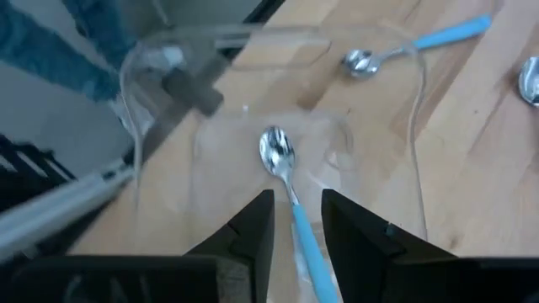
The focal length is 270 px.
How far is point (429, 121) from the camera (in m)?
0.25
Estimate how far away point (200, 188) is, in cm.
24.2
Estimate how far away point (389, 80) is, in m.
0.26
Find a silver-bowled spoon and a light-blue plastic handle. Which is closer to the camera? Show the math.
Silver-bowled spoon: at (278, 155), depth ≈ 24.2 cm
Light-blue plastic handle: at (466, 29), depth ≈ 26.8 cm
Compare the depths: 24.2 < 26.8
Closer: silver-bowled spoon
